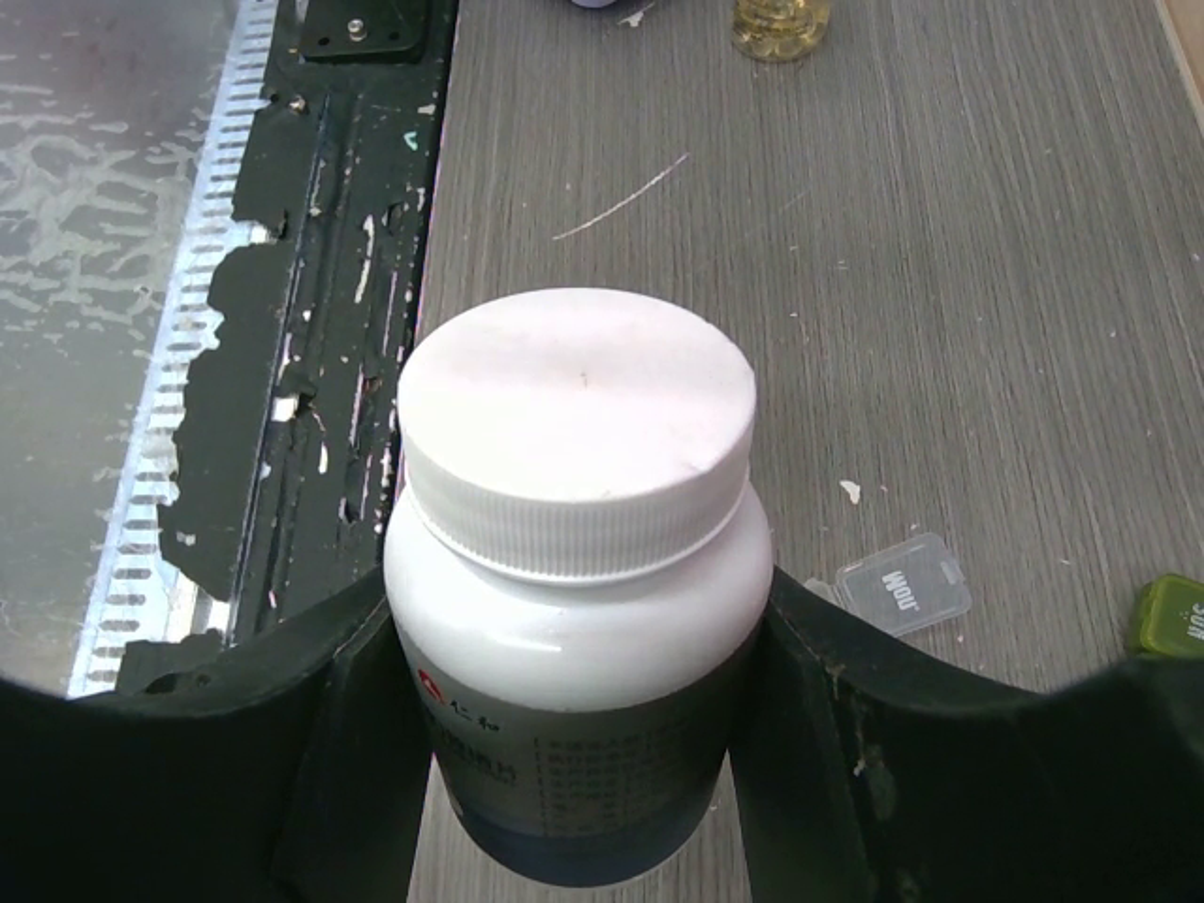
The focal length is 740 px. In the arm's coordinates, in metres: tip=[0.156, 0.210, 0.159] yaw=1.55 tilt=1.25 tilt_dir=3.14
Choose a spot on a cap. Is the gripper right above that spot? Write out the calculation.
Cap: at (574, 422)
Where the gripper would land: (581, 548)
Gap right in the picture ≈ 0.005 m
Gap up in the picture ≈ -0.006 m (measured parallel to the ground, though from here the point appears above the landing spot)
Picture right, in the arm's axes = (cos(yaw), sin(yaw)) = (cos(1.55), sin(1.55)) = (0.021, 1.000)
Picture up, in the arm's axes = (-sin(yaw), cos(yaw)) = (-1.000, 0.021)
Move = gap right × picture right + gap up × picture up = 0.005 × (0.021, 1.000) + (-0.006) × (-1.000, 0.021) = (0.006, 0.005) m
Target = tip + move = (0.156, 0.210) + (0.006, 0.005) = (0.162, 0.215) m
Distance to move = √(0.006² + 0.005²) = 0.008 m
Lined up (within 0.02 m)? 0.008 < 0.02, so yes
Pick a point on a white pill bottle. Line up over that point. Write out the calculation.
White pill bottle: at (578, 555)
Where the gripper would land: (581, 548)
Gap right in the picture ≈ 0.005 m
Gap up in the picture ≈ -0.019 m
Picture right, in the arm's axes = (cos(yaw), sin(yaw)) = (cos(1.55), sin(1.55)) = (0.021, 1.000)
Picture up, in the arm's axes = (-sin(yaw), cos(yaw)) = (-1.000, 0.021)
Move = gap right × picture right + gap up × picture up = 0.005 × (0.021, 1.000) + (-0.019) × (-1.000, 0.021) = (0.019, 0.005) m
Target = tip + move = (0.156, 0.210) + (0.019, 0.005) = (0.175, 0.215) m
Distance to move = √(0.019² + 0.005²) = 0.01965 m
Already lined up (within 0.02 m)? 0.01965 < 0.02, so yes
